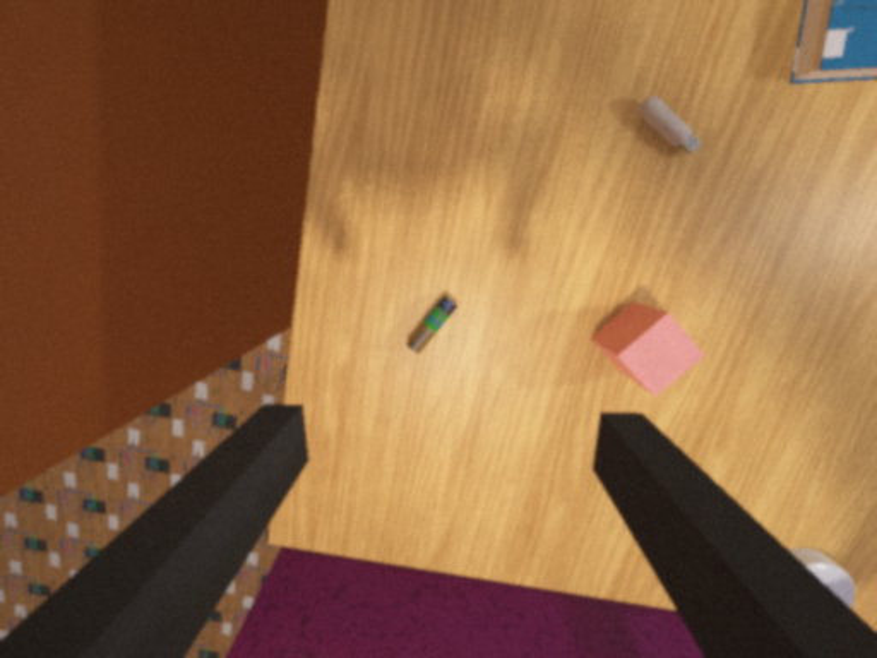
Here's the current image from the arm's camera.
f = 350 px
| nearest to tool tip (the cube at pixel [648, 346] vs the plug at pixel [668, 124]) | the cube |
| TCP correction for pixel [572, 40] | 0.08 meters to the right, 0.19 meters up |
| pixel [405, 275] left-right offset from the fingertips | 0.04 meters to the left |
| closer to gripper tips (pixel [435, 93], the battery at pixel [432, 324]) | the battery at pixel [432, 324] |
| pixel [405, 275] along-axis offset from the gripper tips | 0.17 meters |
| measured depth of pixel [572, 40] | 0.24 meters |
